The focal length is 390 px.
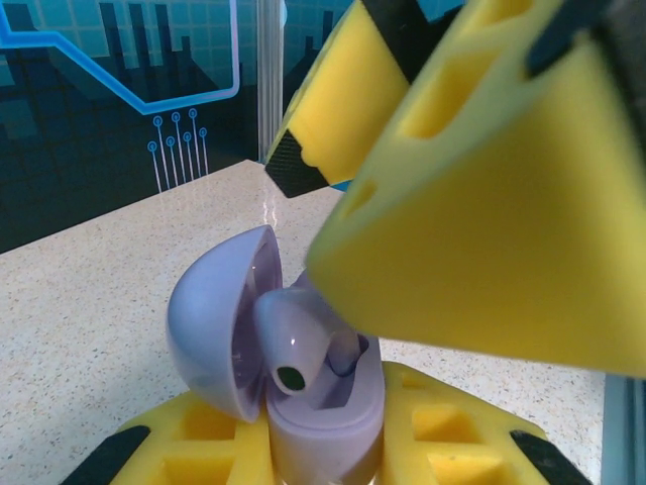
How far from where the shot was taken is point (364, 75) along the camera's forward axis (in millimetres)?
126

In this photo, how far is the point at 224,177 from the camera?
0.785 m

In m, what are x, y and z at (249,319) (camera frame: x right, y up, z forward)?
(-0.012, -0.013, 0.067)

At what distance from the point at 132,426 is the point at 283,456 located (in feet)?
0.080

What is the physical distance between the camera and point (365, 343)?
7.6cm

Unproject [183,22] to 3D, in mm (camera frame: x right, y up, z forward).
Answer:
(-228, 358, 636)

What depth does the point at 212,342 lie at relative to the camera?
57mm

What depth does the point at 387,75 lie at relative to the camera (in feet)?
0.417

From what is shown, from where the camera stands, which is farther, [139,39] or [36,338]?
[139,39]

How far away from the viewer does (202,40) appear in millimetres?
677

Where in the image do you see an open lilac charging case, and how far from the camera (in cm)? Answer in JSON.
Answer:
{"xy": [328, 419], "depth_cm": 6.0}

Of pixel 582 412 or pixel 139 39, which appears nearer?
pixel 582 412

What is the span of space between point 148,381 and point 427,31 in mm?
376

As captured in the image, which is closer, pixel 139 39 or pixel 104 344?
pixel 104 344

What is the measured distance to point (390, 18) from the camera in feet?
0.398

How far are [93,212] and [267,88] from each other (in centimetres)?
42.2

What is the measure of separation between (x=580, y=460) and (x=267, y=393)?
0.388 metres

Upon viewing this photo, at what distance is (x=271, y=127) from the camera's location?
2.833 ft
